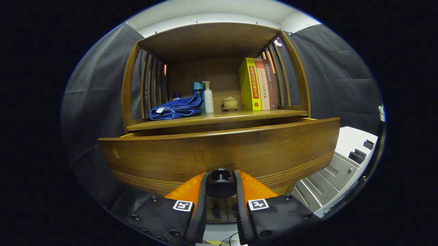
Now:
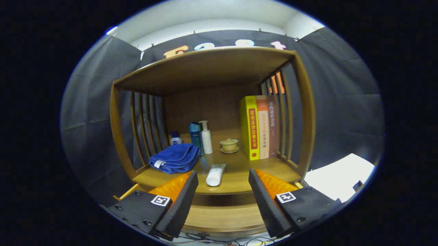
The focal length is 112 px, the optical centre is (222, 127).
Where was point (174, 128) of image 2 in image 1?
[176, 91]
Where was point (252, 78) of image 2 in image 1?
[248, 50]
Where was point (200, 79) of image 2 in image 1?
[207, 45]
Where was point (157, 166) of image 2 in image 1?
[159, 111]
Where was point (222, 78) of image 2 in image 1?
[225, 47]
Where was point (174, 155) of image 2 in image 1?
[179, 101]
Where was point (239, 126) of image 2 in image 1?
[238, 88]
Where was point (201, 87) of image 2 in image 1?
[206, 55]
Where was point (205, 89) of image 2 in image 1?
[208, 59]
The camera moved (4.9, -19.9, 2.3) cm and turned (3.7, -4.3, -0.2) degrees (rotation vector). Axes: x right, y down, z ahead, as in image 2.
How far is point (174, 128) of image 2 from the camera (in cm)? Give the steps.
In image 1: (176, 91)
Lens distortion: too large to triangulate
Estimated depth ≈ 58.0 cm
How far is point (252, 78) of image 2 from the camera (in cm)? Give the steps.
In image 1: (248, 50)
Lens distortion: too large to triangulate
Estimated depth ≈ 41.8 cm
